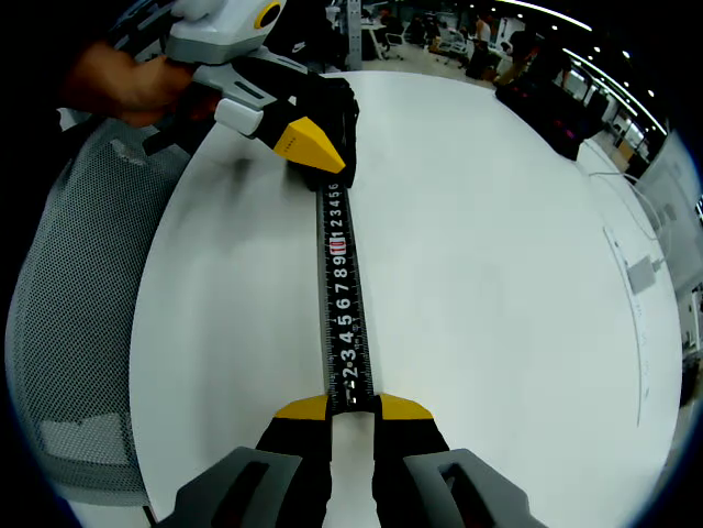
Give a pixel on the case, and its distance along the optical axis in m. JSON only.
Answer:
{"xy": [333, 117], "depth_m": 0.143}

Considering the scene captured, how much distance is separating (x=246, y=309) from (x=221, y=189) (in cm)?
13.6

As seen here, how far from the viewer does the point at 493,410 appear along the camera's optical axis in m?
0.115

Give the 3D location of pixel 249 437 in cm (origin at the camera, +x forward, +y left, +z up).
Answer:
(11.2, 6.6, -9.9)

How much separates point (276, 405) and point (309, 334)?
1.96 inches

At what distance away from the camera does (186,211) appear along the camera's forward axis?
186 millimetres

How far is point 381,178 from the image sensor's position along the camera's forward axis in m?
0.188

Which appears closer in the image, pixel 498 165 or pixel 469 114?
pixel 498 165

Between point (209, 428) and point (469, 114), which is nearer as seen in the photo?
point (209, 428)

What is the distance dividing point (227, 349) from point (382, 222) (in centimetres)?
14.2

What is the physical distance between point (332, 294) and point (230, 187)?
0.535ft

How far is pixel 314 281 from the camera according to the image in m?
0.152

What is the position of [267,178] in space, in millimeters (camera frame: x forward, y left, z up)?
(194, 81, 95)

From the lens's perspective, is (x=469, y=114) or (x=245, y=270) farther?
(x=469, y=114)

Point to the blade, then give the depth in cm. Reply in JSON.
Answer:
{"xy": [343, 319], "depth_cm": 12.3}

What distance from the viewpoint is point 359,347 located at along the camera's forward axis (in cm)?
11.7

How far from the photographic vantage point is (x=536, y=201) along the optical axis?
18.4 cm

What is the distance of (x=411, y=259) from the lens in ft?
0.516

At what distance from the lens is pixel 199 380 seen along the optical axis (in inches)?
4.93

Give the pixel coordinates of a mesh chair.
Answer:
(77, 331)
